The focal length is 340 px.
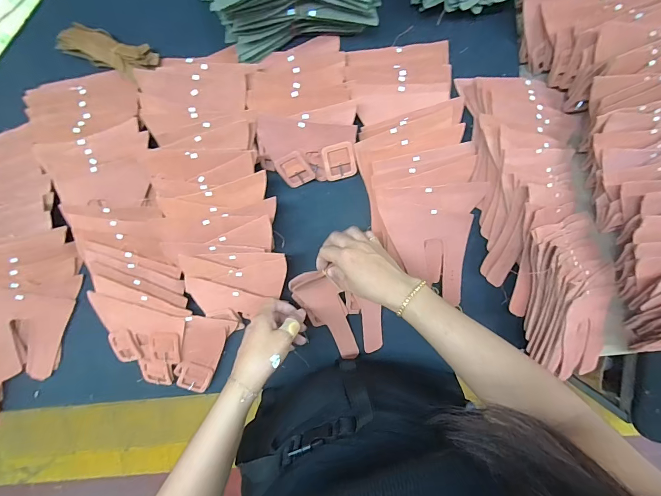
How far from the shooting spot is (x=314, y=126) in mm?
461

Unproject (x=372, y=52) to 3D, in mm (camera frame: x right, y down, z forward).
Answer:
(61, -286, 492)

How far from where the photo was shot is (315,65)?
480 millimetres

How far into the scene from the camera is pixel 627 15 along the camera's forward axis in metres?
0.44

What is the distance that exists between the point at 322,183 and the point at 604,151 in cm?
40.2

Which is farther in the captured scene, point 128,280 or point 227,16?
point 128,280

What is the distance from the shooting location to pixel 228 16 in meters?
0.42

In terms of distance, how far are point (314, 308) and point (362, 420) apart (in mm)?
191

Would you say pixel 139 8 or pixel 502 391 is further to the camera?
pixel 139 8

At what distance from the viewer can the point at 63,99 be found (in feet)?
1.65

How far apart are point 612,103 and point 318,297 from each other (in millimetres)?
492

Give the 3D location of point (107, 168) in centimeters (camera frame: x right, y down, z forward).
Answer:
(-32.6, -11.6, 49.2)

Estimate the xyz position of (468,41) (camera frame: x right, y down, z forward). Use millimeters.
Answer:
(205, -306, 498)

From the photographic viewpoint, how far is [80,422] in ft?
4.29

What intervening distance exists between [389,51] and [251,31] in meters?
0.20

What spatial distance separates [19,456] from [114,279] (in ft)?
4.90

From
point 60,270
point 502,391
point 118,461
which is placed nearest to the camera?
point 502,391

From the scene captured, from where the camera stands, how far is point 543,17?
0.46 meters

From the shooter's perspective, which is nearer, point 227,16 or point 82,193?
point 227,16

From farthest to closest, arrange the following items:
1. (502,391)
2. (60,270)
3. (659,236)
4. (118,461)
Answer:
(118,461)
(60,270)
(659,236)
(502,391)

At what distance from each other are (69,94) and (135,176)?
0.17m

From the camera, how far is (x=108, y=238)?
0.50 meters

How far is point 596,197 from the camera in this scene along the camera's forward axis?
510 millimetres
